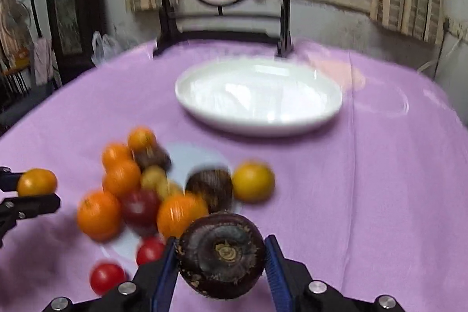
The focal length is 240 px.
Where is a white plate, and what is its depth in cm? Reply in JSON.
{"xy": [253, 96], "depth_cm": 35.8}
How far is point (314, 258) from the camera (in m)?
0.177
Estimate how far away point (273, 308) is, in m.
0.152
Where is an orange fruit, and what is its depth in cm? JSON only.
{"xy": [99, 210], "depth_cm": 18.1}
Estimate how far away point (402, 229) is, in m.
0.181
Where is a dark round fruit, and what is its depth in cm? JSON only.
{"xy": [221, 251], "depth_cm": 10.3}
